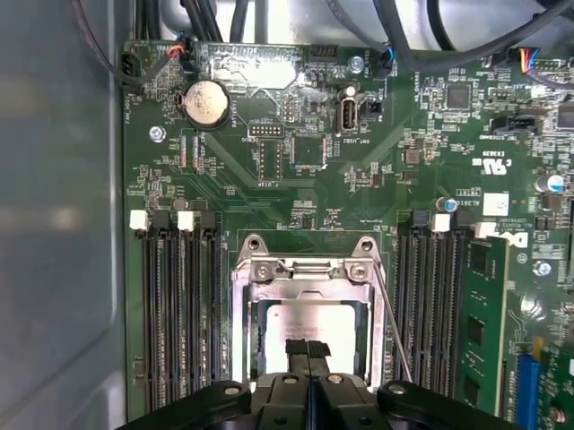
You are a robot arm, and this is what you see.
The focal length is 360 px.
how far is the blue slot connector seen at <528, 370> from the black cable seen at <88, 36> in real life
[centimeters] 25 centimetres.
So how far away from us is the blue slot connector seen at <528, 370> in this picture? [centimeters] 18 centimetres.
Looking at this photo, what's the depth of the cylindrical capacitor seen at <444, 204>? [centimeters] 17 centimetres.
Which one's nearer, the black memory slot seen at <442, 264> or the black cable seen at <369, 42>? The black cable.
